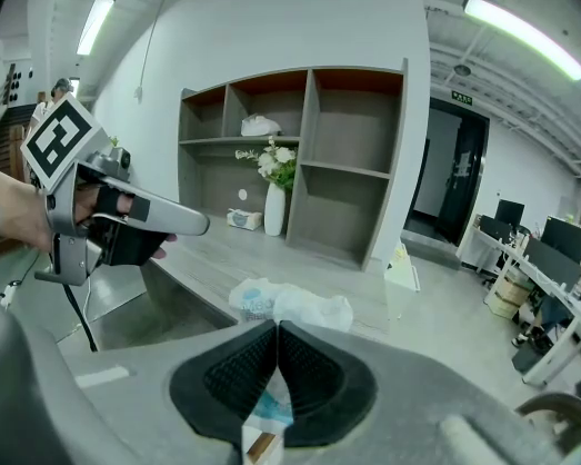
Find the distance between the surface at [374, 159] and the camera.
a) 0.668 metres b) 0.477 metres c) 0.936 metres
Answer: b)
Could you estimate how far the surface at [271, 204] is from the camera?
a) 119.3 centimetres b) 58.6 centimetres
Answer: b)
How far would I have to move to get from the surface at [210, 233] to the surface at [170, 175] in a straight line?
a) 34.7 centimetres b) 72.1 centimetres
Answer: b)
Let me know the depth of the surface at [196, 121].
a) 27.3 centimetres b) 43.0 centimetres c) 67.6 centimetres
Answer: c)
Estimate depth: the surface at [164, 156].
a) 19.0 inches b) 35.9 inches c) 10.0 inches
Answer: b)
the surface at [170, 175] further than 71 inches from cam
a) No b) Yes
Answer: a)
